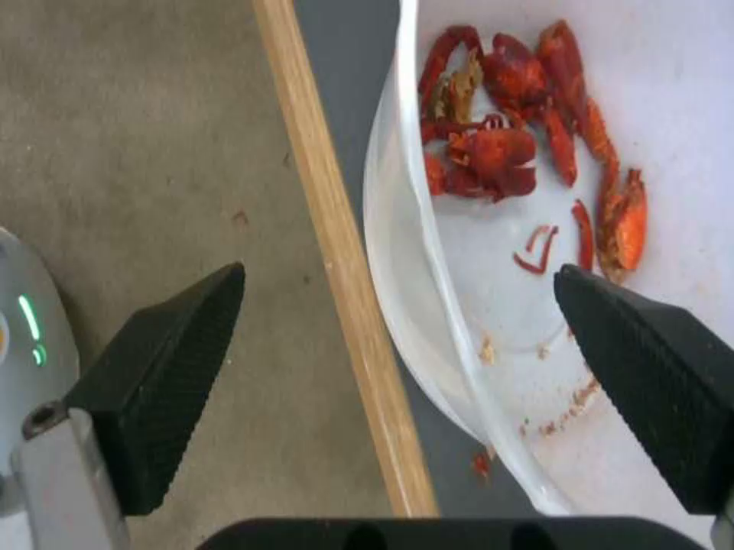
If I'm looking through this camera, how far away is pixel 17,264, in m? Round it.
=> 0.64m
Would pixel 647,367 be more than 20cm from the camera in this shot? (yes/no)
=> No
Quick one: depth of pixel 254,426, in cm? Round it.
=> 90cm
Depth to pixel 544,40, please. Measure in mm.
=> 229mm
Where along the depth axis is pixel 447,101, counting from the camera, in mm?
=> 213mm
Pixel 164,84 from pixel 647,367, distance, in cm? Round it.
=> 109cm
